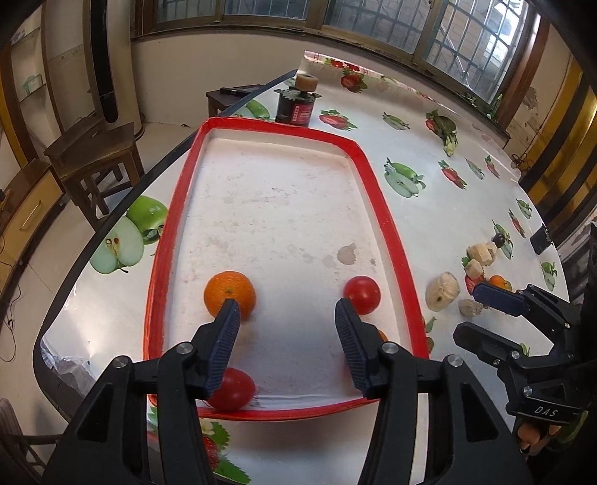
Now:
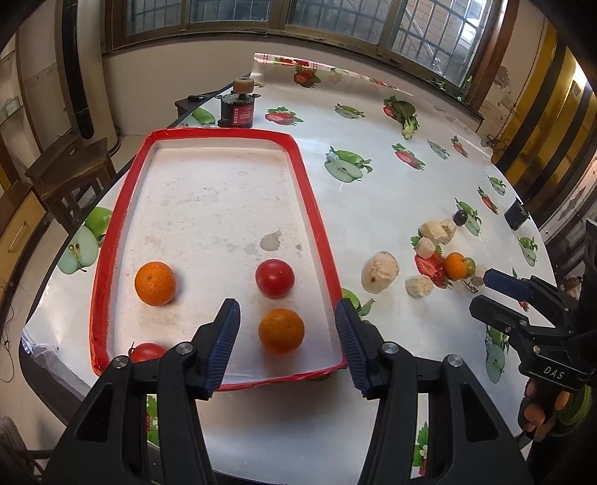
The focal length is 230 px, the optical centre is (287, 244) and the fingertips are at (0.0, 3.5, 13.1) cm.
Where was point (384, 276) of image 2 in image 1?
[449, 296]
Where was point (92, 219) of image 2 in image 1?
[136, 209]
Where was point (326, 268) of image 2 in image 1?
[404, 287]
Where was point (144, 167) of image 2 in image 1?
[200, 157]
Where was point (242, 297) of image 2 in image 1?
[323, 314]
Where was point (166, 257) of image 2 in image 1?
[235, 264]
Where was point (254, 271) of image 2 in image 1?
[337, 286]
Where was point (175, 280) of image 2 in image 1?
[255, 294]
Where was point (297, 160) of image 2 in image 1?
[367, 170]
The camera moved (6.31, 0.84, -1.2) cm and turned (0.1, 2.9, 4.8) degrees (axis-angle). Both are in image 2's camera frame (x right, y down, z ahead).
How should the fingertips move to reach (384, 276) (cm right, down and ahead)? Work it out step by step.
Match in image 1: (449, 296)
Lens distortion: too large to triangulate
Estimated depth ≈ 20.1 cm
Right of the camera ≈ 9.1 cm
Down from the camera ≈ 2.9 cm
From the fingertips = (right, down, depth) - fingertips = (9.1, 2.9, 20.1) - (0.0, 3.5, 13.1) = (9.1, -0.6, 7.0) cm
Would the fingertips close on that exact spot? no
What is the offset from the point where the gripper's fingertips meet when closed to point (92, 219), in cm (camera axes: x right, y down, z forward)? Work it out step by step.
Match in image 1: (136, 209)
Lens distortion: too large to triangulate
Estimated depth ≈ 18.8 cm
Right of the camera ≈ -21.8 cm
Down from the camera ≈ -2.9 cm
From the fingertips = (right, down, depth) - fingertips = (-21.8, -2.9, 18.8) - (0.0, 3.5, 13.1) = (-21.8, -6.4, 5.7) cm
Would the fingertips close on that exact spot? no
